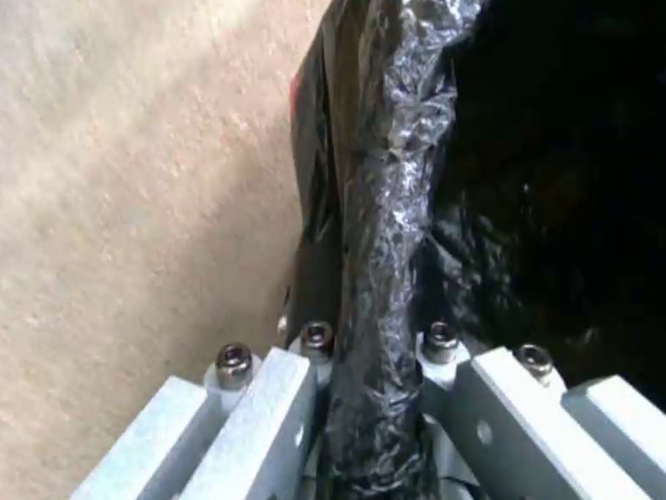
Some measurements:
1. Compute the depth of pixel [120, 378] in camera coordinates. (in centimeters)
27.3 cm.
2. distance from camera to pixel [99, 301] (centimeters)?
27.5 cm.
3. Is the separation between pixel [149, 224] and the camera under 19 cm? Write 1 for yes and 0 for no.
0
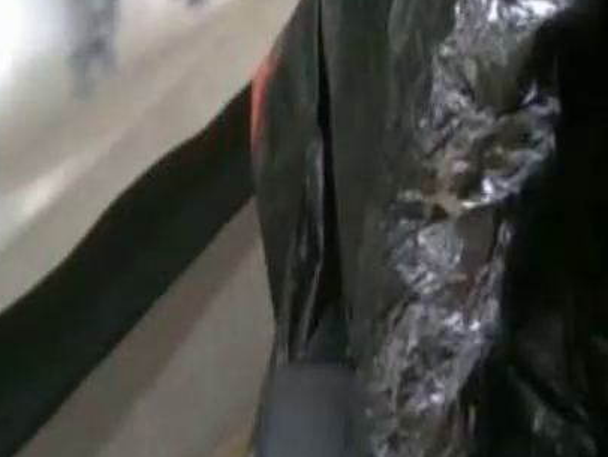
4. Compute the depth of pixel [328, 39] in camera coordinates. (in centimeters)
13.6 cm.
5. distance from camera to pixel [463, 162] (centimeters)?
9.6 cm.
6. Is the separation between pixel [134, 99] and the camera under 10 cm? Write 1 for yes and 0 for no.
0
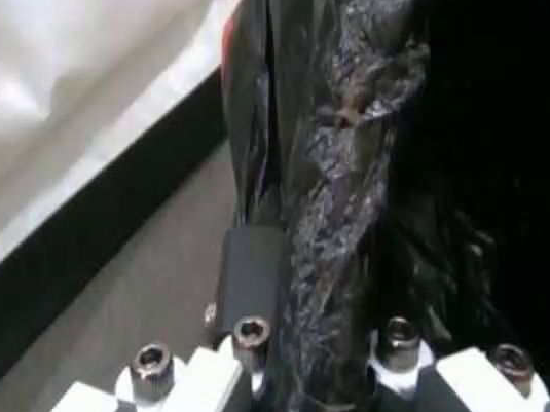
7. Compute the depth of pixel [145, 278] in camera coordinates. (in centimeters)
37.2 cm.
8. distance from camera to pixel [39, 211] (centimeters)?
23.4 cm.
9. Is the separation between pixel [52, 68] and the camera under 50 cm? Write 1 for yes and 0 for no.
1
